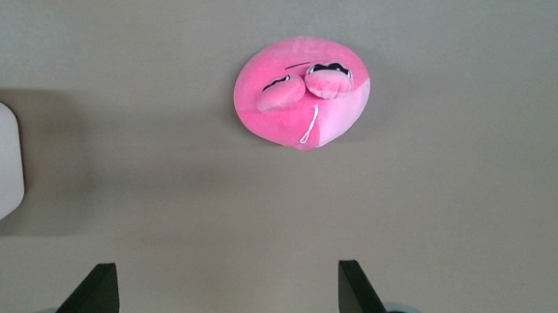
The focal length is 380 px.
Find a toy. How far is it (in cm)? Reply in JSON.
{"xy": [302, 92], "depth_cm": 43.0}
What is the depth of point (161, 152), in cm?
63.0
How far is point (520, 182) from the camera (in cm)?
62.5
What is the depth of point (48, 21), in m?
0.594
